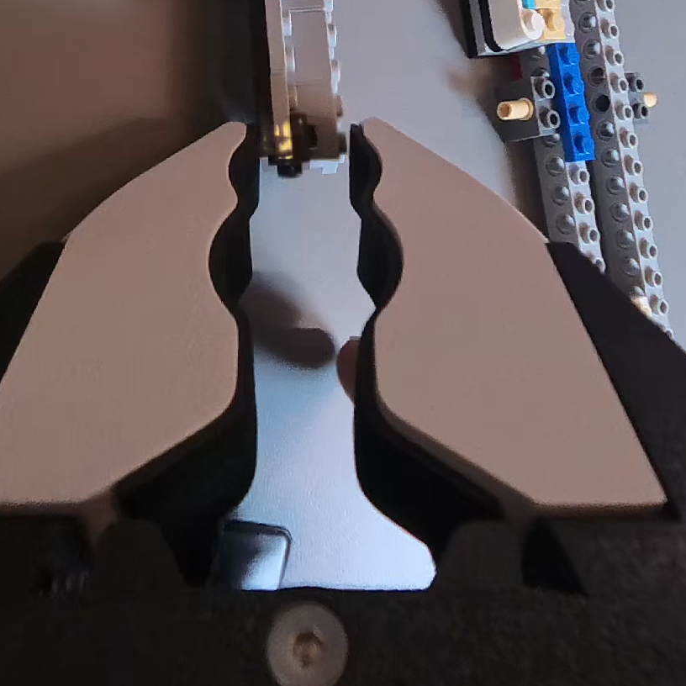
1. Find the depth of the spot at pixel (x=577, y=171). Measure in cm. Answer in a sentence.
From the look of it, the spot at pixel (x=577, y=171) is 17.8 centimetres from the camera.
2. How far away from the viewer does the spot at pixel (x=179, y=270) sit? Measure in cm. Answer in a sentence.
From the lens, the spot at pixel (x=179, y=270) is about 8.9 centimetres away.
3. Say the depth of the spot at pixel (x=669, y=607). Measure in cm. Answer in a sentence.
The scene depth at the spot at pixel (x=669, y=607) is 6.4 centimetres.
